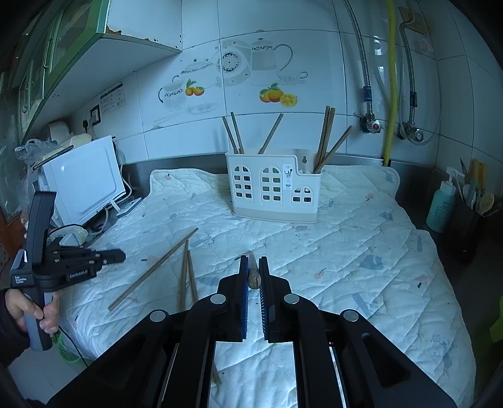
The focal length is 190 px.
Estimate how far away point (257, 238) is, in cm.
36.0
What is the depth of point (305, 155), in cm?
38.4
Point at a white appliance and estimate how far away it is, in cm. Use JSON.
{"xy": [90, 160], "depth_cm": 45.2}
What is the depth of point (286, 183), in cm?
36.3
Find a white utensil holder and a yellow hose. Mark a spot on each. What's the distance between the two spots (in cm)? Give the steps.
White utensil holder: pixel (269, 189), depth ≈ 38.0 cm
Yellow hose: pixel (393, 106), depth ≈ 33.5 cm
Difference across the image ≈ 39.5 cm
Depth difference = 38.0 - 33.5 = 4.5 cm
Distance = sqrt(difference across the image^2 + depth difference^2) = sqrt(39.5^2 + 4.5^2) = 39.8 cm
